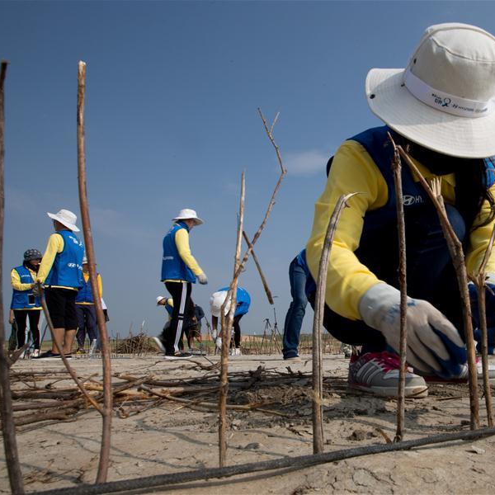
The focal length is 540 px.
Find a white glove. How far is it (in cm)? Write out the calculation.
Location: (419, 329)
Endpoints: (365, 293), (463, 366)
Size in the image = sqrt((463 - 365)^2 + (366 - 293)^2) = 122 px
Real size: about 20.7 cm
Depth = focal length * real size / size in the image = 540 * 20.7 / 122 = 91.6 cm
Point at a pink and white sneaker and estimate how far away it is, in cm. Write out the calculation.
Location: (382, 375)
Endpoints: (349, 365), (426, 389)
Size in the image = sqrt((426 - 349)^2 + (389 - 365)^2) = 81 px
Real size: about 20.4 cm
Depth = focal length * real size / size in the image = 540 * 20.4 / 81 = 136.0 cm
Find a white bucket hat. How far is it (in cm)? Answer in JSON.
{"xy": [449, 94], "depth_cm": 113.1}
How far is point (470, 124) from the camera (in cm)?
113.6
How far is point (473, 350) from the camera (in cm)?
86.3
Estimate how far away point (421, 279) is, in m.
1.516
